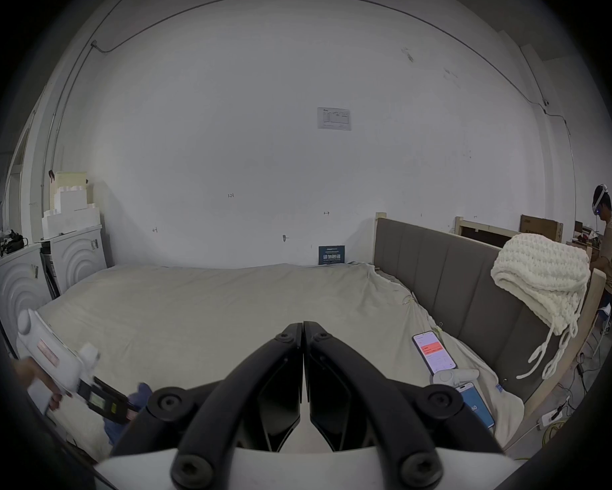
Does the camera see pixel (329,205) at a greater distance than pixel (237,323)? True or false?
True.

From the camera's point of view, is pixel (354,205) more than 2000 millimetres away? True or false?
False.

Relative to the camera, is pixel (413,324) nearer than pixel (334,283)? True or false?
True.

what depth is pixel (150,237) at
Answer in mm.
1130

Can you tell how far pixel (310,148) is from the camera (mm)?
1104

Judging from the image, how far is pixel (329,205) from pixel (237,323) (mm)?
889

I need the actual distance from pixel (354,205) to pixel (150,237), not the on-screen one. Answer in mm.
1522

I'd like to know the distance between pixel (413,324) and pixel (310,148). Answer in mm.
1096

